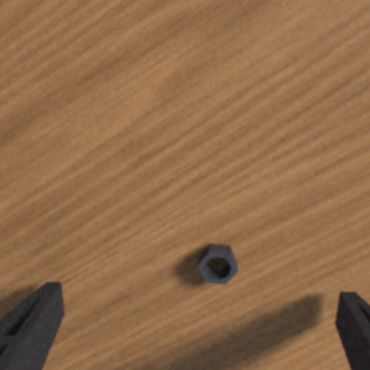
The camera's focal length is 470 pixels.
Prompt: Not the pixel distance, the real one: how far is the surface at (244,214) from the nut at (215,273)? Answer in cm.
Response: 1.9 cm.

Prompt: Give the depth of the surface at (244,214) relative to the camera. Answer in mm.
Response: 125 mm.

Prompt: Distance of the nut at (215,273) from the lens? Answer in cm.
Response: 12.9 cm.

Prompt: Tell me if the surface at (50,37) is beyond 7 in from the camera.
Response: No.

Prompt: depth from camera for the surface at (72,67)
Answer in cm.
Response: 11.4 cm.

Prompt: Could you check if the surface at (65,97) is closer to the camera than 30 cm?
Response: Yes.

